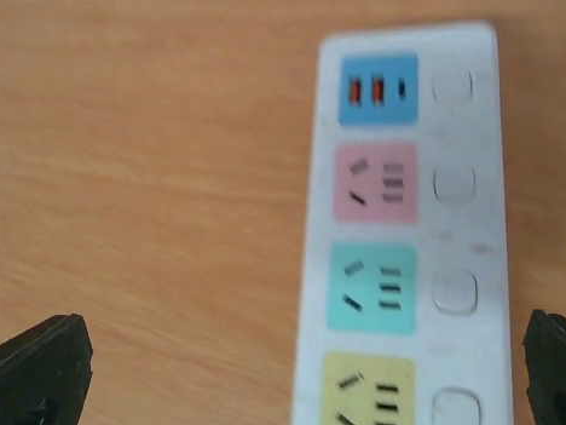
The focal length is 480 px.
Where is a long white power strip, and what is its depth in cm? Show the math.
Pixel: (404, 362)
Edge pixels: (306, 243), (504, 243)
Size in pixels = 504 − 306 = 198 px
Physical size ≈ 7.6 cm
Distance = focal length × physical size / size in pixels = 480 × 7.6 / 198 = 18.4 cm
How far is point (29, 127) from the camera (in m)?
0.301
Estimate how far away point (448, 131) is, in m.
0.194
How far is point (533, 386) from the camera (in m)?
0.091
